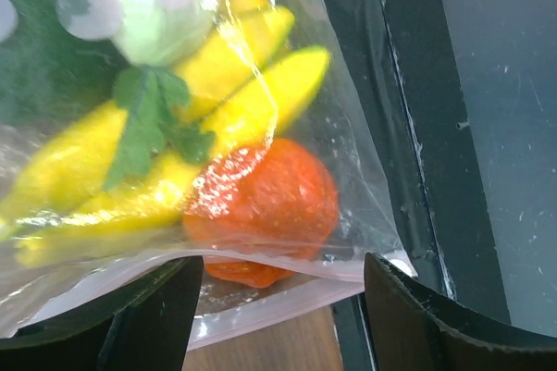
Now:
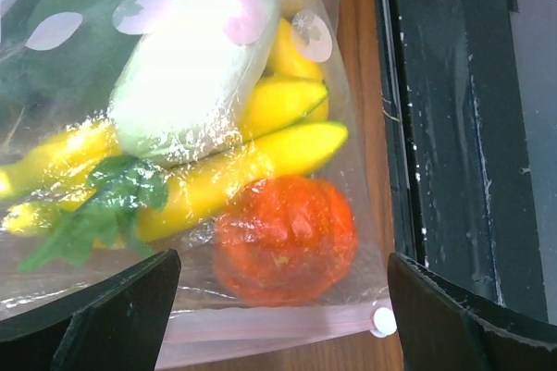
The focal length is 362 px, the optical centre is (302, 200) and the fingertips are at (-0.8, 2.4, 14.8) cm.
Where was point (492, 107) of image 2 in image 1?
[417, 58]
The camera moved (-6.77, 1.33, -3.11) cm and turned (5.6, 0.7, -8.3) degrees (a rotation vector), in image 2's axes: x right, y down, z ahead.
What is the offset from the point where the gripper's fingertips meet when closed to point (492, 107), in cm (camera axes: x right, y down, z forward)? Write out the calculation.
Match in image 1: (417, 58)
Lens distortion: small
With the camera's turn undone = (417, 58) rotated by (-5.6, -0.7, 8.3) degrees = (425, 115)
Disparity in x = 425 − 492 = -67 px
Pixels from centre = 425 − 302 = 123 px
Depth = (focal length × move right − pixels from centre × move ahead) ÷ disparity = (362 × (-6.77) − 123 × (-3.11)) ÷ (-67) = (-2450.74 − (-382.53)) ÷ (-67) = -2068.21 ÷ (-67) = 30.9 cm
Right of the camera ≈ 16.5 cm
Down from the camera ≈ -8.1 cm
From the fingertips = (right, down, depth) − fingertips = (16.5, -8.1, 30.9) − (-0.8, 2.4, 14.8) = (17.3, -10.5, 16.1) cm
Between the fingers? no
